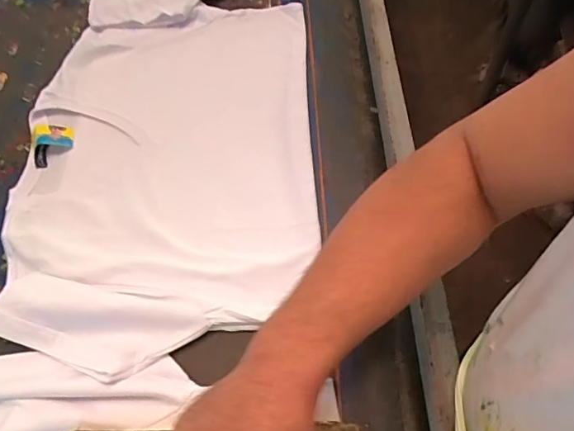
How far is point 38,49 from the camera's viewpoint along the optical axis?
0.74 metres

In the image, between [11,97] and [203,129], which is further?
[11,97]

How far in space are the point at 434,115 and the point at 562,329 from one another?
1598mm

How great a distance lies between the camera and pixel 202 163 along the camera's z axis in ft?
1.94

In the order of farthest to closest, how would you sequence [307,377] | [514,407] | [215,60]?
[215,60] → [514,407] → [307,377]

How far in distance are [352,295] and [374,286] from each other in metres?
0.02

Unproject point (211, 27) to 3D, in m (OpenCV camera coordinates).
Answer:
(-0.115, -0.288, 0.711)

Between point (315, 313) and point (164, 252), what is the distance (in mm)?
270

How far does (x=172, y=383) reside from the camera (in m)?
0.46

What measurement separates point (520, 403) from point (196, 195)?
0.40m

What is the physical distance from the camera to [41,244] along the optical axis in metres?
0.55

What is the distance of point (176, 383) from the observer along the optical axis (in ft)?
1.51

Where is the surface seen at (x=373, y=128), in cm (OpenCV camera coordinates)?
(12.7, -12.7, 66.9)

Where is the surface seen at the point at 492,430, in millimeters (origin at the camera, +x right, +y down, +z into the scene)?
(163, 170, 361)

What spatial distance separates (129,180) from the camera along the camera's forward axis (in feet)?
1.96

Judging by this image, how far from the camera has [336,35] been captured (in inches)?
28.90

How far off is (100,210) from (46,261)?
0.08 metres

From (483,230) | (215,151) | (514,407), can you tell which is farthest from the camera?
(215,151)

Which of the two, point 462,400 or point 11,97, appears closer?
point 462,400

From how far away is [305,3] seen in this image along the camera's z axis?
0.74m

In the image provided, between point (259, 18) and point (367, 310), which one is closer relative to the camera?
point (367, 310)

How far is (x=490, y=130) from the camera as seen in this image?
33.9 centimetres

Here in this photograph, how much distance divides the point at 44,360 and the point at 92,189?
0.701 ft
